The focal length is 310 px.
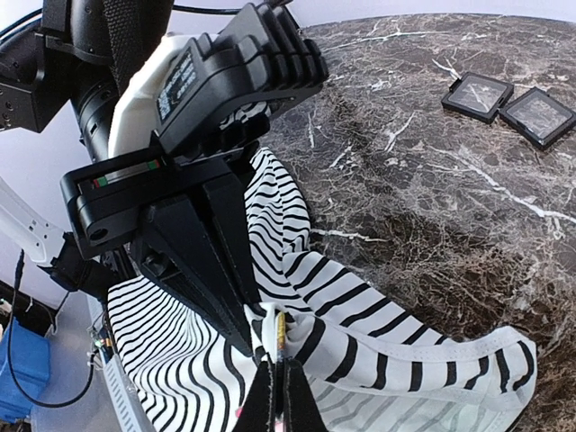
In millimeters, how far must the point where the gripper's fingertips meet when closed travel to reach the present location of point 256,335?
27

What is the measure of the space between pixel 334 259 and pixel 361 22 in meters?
0.55

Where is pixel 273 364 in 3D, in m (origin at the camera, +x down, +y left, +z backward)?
(0.047, 0.002, -0.091)

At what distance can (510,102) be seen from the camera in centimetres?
26.8

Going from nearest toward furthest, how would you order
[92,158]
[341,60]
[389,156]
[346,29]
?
[92,158] < [389,156] < [341,60] < [346,29]

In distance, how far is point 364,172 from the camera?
337 millimetres

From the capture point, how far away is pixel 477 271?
0.21 metres

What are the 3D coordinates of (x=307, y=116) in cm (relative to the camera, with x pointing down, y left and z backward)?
(-15.6, -4.3, -46.3)

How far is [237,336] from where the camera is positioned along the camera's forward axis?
137 millimetres

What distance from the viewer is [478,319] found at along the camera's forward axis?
19.2 centimetres

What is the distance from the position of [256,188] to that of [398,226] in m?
0.19

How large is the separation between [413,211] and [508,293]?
120 millimetres

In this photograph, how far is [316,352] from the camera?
0.372 feet

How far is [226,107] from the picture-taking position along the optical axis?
83mm

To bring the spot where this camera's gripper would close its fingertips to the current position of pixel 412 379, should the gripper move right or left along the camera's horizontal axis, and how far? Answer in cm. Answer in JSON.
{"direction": "right", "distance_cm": 5.8}

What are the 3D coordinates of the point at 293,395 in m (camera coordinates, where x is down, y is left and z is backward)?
(0.046, -0.004, -0.071)

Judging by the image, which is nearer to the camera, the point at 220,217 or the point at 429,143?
the point at 220,217

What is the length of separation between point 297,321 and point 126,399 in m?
0.38

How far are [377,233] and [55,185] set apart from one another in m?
0.66

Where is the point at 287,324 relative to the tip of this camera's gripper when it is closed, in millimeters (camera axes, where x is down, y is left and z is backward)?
(-10, -3, -22)

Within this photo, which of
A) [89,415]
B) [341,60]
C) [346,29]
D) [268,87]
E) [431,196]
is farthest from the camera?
[346,29]

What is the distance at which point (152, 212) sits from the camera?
0.12 m

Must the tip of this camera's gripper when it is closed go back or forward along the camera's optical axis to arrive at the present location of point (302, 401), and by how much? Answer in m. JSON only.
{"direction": "back", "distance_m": 0.026}

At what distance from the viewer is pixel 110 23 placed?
4.42 inches

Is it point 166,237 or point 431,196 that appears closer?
point 166,237

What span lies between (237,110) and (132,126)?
0.06 m

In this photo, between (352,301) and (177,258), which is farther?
(352,301)
